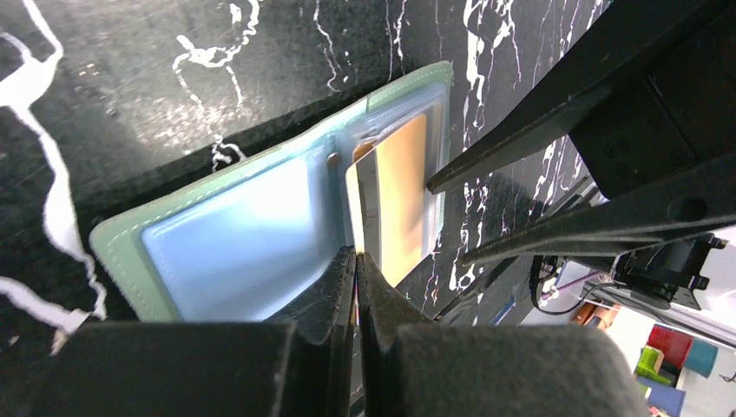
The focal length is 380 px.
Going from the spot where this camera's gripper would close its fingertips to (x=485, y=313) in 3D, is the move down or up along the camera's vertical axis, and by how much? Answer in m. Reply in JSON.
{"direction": "down", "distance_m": 0.085}

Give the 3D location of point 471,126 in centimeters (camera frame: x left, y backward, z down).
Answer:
(-6.7, -22.7, -5.2)

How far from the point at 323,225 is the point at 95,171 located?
0.251ft

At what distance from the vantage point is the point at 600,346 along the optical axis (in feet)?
0.107

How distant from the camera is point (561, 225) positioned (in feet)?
0.454

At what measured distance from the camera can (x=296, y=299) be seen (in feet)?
0.303

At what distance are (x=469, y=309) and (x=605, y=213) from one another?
23.1 cm

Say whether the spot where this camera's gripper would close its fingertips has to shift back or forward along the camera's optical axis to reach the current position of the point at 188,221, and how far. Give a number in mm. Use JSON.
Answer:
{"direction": "back", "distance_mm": 38}

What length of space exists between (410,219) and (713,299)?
0.386m

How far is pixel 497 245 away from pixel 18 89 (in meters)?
0.155

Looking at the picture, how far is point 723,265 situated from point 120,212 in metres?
0.503

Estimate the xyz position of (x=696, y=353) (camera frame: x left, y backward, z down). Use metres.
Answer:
(-2.312, -2.555, 0.972)

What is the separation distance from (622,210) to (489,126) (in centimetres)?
13.0

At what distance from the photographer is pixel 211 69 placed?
0.357 ft

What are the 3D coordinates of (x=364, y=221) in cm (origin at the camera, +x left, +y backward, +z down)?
(-0.1, -15.0, 0.4)

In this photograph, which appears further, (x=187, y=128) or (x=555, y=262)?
(x=555, y=262)

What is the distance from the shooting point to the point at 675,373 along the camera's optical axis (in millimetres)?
2629

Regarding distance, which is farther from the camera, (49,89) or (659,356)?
(659,356)

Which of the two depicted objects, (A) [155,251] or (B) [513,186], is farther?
(B) [513,186]

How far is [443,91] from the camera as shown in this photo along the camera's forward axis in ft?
0.548

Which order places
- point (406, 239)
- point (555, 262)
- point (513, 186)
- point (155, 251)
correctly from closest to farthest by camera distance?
point (155, 251), point (406, 239), point (513, 186), point (555, 262)

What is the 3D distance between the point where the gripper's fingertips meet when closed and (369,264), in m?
0.027

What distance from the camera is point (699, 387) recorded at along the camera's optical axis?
8.273 ft

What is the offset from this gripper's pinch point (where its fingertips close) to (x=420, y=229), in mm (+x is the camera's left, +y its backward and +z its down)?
(-32, -39, -9)

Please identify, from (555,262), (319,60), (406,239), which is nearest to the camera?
(319,60)

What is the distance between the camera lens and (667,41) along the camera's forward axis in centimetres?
11.9

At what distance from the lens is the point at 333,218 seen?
0.151m
